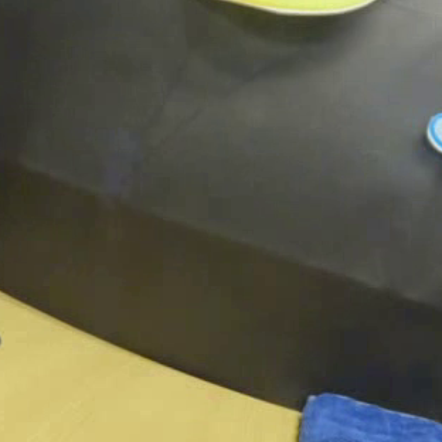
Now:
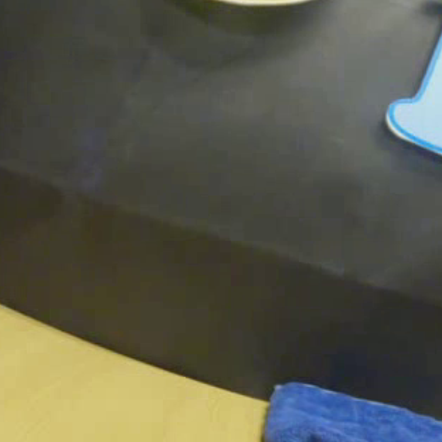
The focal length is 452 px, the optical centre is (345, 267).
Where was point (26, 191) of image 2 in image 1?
[61, 196]
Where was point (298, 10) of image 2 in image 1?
[337, 21]
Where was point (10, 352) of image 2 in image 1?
[44, 357]
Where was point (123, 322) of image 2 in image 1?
[158, 329]
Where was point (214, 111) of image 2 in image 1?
[254, 121]
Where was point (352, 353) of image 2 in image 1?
[386, 366]
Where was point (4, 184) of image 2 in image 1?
[39, 188]
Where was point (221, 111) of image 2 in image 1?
[262, 121]
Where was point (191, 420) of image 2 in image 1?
[226, 429]
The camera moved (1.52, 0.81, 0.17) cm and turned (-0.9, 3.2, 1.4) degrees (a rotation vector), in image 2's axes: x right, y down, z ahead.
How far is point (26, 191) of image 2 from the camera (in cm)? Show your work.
Same point in image 1: (61, 196)
Lens distortion: too large to triangulate
Depth by eye: about 44.6 cm
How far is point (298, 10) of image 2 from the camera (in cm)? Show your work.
Same point in image 1: (337, 21)
Lens distortion: too large to triangulate
Depth by eye: about 51.0 cm
